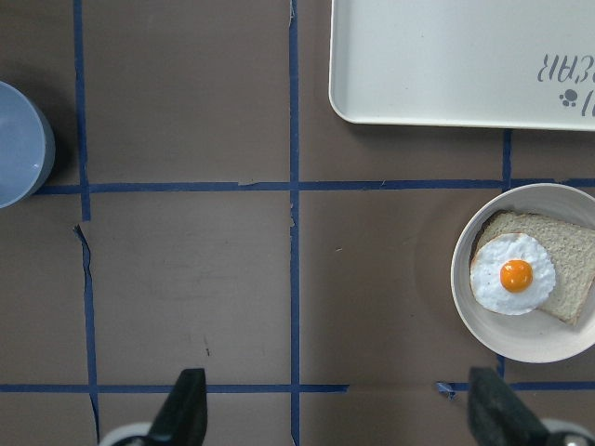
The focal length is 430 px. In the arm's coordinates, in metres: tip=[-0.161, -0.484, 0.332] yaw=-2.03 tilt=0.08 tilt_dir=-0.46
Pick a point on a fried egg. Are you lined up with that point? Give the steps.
Fried egg: pixel (513, 273)
Where the gripper would land: (313, 265)
Offset right in the image ≈ 0.216 m
Offset up in the image ≈ -0.008 m
Image right, in the arm's axes = (cos(yaw), sin(yaw)) = (cos(-2.03), sin(-2.03)) = (-0.443, -0.896)
Image up, in the arm's axes = (-sin(yaw), cos(yaw)) = (0.896, -0.443)
Move = offset right · image right + offset up · image up = 0.216 · (-0.443, -0.896) + (-0.008) · (0.896, -0.443) = (-0.103, -0.190) m
New position = tip + move = (-0.161, -0.484) + (-0.103, -0.190) = (-0.264, -0.674) m
Length of the move = √((-0.103)² + (-0.190)²) = 0.216 m
Lined up (within 0.02 m)? 0.216 ≥ 0.02, so no
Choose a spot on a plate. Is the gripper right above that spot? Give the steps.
Plate: pixel (534, 336)
Where the gripper would land: (313, 265)
Offset right in the image ≈ 0.255 m
Offset up in the image ≈ -0.087 m
Image right, in the arm's axes = (cos(yaw), sin(yaw)) = (cos(-2.03), sin(-2.03)) = (-0.443, -0.896)
Image up, in the arm's axes = (-sin(yaw), cos(yaw)) = (0.896, -0.443)
Move = offset right · image right + offset up · image up = 0.255 · (-0.443, -0.896) + (-0.087) · (0.896, -0.443) = (-0.191, -0.190) m
New position = tip + move = (-0.161, -0.484) + (-0.191, -0.190) = (-0.352, -0.674) m
Length of the move = √((-0.191)² + (-0.190)²) = 0.269 m
Lined up (within 0.02 m)? 0.269 ≥ 0.02, so no
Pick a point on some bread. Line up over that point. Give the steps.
Bread: pixel (569, 242)
Where the gripper would land: (313, 265)
Offset right in the image ≈ 0.285 m
Offset up in the image ≈ 0.024 m
Image right, in the arm's axes = (cos(yaw), sin(yaw)) = (cos(-2.03), sin(-2.03)) = (-0.443, -0.896)
Image up, in the arm's axes = (-sin(yaw), cos(yaw)) = (0.896, -0.443)
Move = offset right · image right + offset up · image up = 0.285 · (-0.443, -0.896) + 0.024 · (0.896, -0.443) = (-0.105, -0.266) m
New position = tip + move = (-0.161, -0.484) + (-0.105, -0.266) = (-0.266, -0.750) m
Length of the move = √((-0.105)² + (-0.266)²) = 0.286 m
Lined up before moving (within 0.02 m)? 0.286 ≥ 0.02, so no
